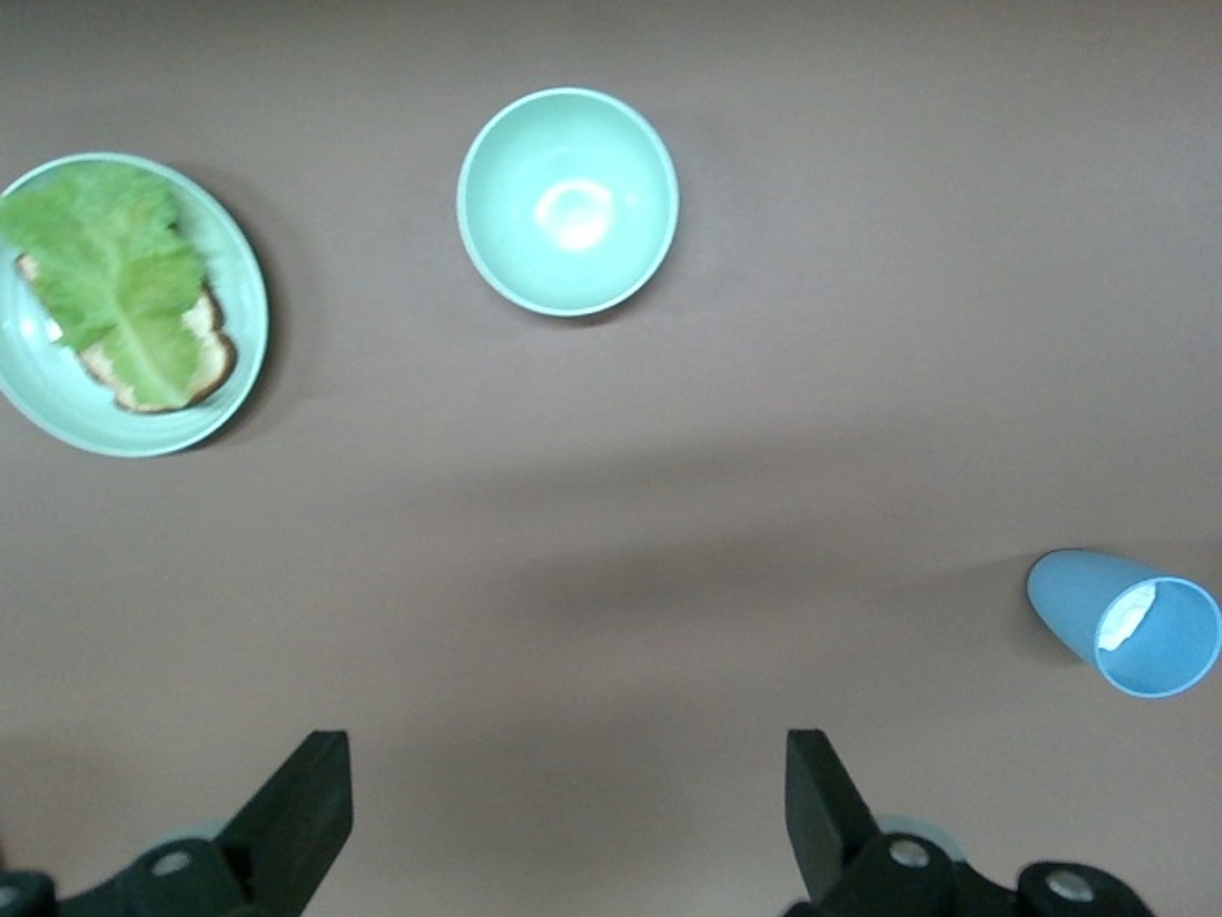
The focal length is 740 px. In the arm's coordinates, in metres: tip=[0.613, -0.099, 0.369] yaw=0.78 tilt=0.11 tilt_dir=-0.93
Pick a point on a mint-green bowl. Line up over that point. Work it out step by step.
Mint-green bowl: pixel (566, 182)
Spot straight below the gripper: (610, 451)
Error right in the picture ≈ -0.025 m
Error up in the picture ≈ 0.182 m
Picture right, in the arm's axes = (cos(yaw), sin(yaw)) = (cos(0.78), sin(0.78)) = (0.711, 0.703)
Picture up, in the arm's axes = (-sin(yaw), cos(yaw)) = (-0.703, 0.711)
Move = error right × picture right + error up × picture up = -0.025 × (0.711, 0.703) + 0.182 × (-0.703, 0.711) = (-0.146, 0.112) m
Goal = tip + move = (0.613, -0.099) + (-0.146, 0.112) = (0.467, 0.013) m
Length of the move = √((-0.146)² + 0.112²) = 0.184 m
Lined up before the move (within 0.02 m)? 0.184 ≥ 0.02, so no
